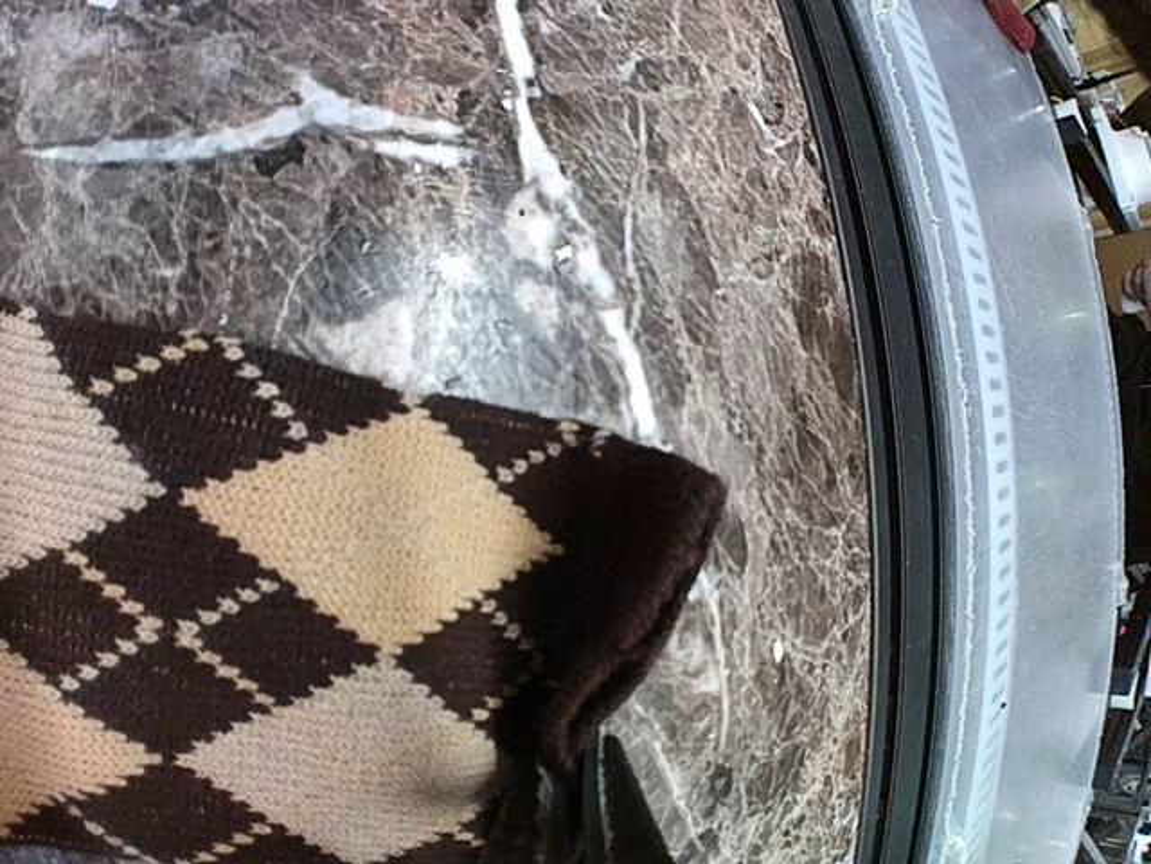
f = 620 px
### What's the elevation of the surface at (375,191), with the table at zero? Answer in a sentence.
Its height is 0.0 inches.

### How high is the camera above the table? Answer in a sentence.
It's 3.5 inches up.

